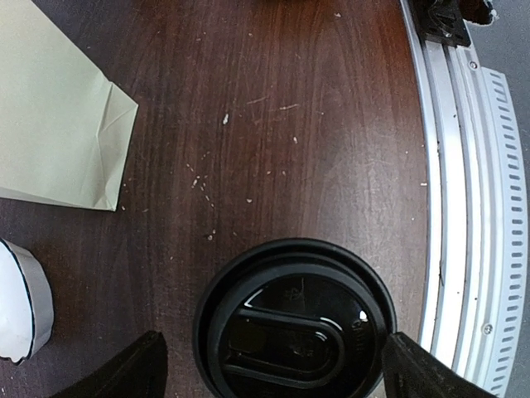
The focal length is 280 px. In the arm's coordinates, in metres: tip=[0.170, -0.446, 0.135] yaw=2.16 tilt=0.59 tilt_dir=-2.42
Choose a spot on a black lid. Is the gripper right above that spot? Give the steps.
Black lid: pixel (295, 321)
Spot straight below the gripper: (277, 345)
Offset right in the image ≈ 0.007 m
Offset up in the image ≈ 0.010 m
Image right, in the arm's axes = (cos(yaw), sin(yaw)) = (cos(2.16), sin(2.16)) = (-0.556, 0.831)
Image up, in the arm's axes = (-sin(yaw), cos(yaw)) = (-0.831, -0.556)
Move = offset right * image right + offset up * image up = 0.007 * (-0.556, 0.831) + 0.010 * (-0.831, -0.556) = (-0.012, 0.000) m
Goal = tip + move = (0.170, -0.446) + (-0.012, 0.000) = (0.158, -0.446) m
Length of the move = sqrt((-0.012)^2 + 0.000^2) = 0.012 m
Lined up (within 0.02 m)? 0.012 < 0.02, so yes
